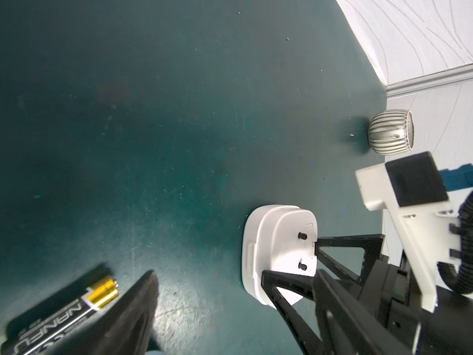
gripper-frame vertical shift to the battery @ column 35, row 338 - 2.4 centimeters down
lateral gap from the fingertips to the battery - 9.8 centimeters left
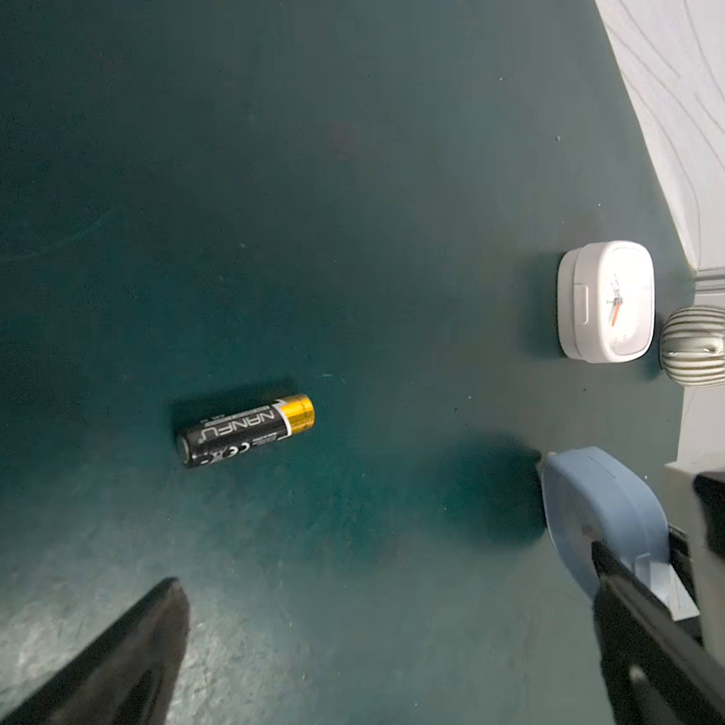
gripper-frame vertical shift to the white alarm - 0.2 centimeters up
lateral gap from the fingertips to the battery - 5.6 centimeters left
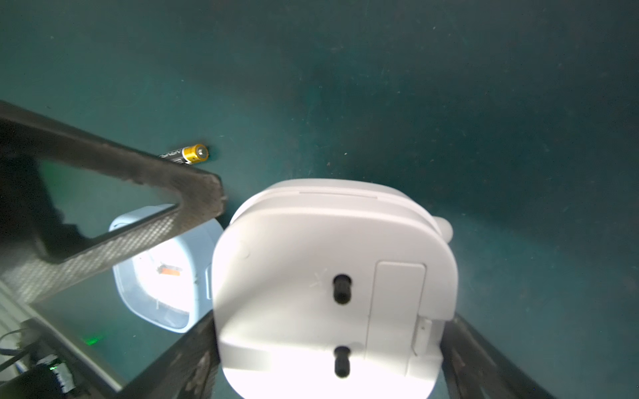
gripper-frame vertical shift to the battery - 3.2 centimeters up
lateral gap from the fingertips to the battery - 11.2 centimeters left
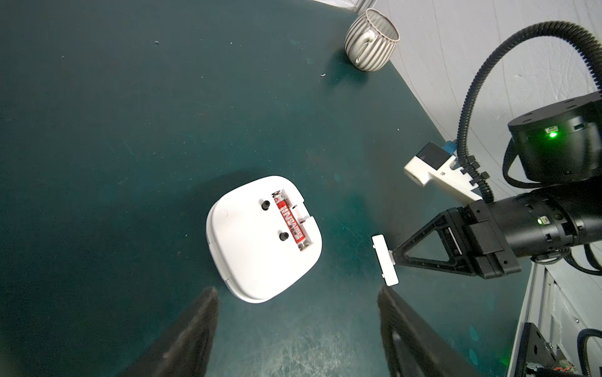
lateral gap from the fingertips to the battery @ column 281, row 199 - 1.6 centimeters left
